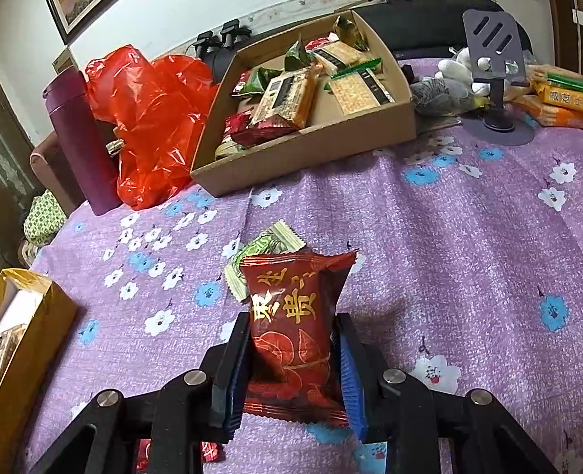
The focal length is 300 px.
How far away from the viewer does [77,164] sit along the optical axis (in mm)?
333

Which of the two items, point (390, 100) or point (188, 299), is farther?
point (390, 100)

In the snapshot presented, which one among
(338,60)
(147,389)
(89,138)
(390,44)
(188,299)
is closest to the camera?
(147,389)

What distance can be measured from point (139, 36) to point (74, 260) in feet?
6.116

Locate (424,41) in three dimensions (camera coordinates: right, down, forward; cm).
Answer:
(57.6, -85.0, 99.1)

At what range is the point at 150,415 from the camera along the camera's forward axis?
65 millimetres

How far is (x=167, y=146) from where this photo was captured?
1.057ft

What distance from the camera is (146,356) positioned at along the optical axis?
17.6 cm

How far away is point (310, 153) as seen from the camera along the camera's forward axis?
235 mm

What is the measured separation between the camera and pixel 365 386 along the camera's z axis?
76 millimetres

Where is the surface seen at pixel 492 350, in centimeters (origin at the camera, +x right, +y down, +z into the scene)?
(9.3, 5.2, 10.7)

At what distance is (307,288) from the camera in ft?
0.341

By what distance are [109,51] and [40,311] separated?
7.114 ft

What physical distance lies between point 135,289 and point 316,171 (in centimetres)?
18.7

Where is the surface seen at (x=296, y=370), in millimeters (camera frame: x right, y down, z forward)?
(2, 47, 97)

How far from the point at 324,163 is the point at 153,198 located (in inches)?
8.17

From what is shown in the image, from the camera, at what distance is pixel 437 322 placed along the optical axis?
130 mm

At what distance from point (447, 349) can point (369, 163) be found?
0.162 meters

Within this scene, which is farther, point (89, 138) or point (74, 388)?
point (89, 138)

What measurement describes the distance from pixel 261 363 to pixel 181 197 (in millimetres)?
251

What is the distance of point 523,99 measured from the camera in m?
0.227

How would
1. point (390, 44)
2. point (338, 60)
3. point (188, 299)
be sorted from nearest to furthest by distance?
point (188, 299), point (338, 60), point (390, 44)

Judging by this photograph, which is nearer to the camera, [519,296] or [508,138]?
[519,296]
